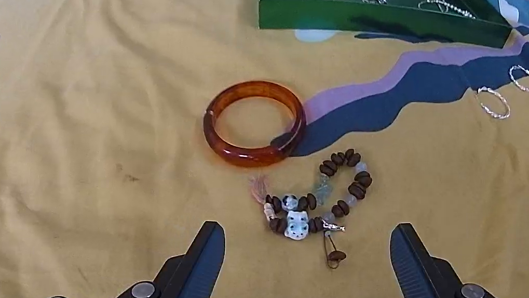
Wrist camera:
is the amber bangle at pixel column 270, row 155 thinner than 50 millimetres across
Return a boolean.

False

